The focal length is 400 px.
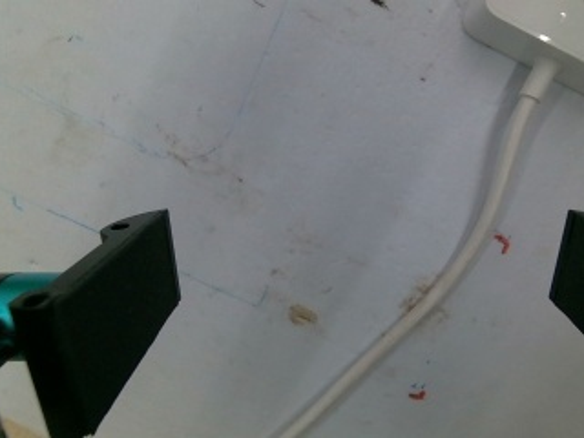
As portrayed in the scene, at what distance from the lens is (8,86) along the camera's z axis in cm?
21.7

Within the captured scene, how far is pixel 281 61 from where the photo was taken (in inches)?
7.76

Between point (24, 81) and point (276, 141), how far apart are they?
0.437ft

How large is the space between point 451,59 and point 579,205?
99 mm

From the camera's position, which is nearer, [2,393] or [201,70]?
[201,70]

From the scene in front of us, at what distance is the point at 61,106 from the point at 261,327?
156 millimetres

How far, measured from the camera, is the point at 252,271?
21.6 cm

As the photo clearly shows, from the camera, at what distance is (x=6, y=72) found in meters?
0.216

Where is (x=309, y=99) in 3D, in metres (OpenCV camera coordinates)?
(0.009, -0.060, 0.198)

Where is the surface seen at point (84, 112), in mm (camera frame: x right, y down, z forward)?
(-106, -55, 214)

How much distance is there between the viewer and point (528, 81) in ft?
0.560

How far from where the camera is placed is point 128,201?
0.219 m

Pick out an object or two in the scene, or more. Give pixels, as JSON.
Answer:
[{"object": "cord", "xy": [491, 219]}]

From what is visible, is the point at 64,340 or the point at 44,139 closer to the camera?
the point at 64,340

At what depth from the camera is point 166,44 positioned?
20.3 centimetres

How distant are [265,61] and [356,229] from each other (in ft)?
0.315

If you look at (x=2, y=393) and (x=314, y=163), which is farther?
(x=2, y=393)

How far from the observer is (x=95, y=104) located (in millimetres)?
213
